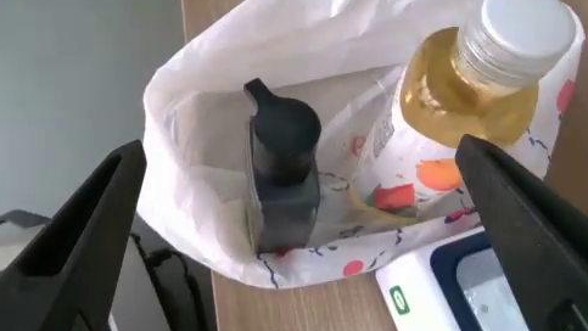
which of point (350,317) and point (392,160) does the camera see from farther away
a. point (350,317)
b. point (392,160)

a.

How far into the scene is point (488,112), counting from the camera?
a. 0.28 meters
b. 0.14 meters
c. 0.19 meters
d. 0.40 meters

c.

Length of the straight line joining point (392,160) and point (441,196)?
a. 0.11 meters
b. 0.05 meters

b.

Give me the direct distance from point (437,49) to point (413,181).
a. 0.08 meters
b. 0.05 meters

a.

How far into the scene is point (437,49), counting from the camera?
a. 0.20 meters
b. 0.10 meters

a.

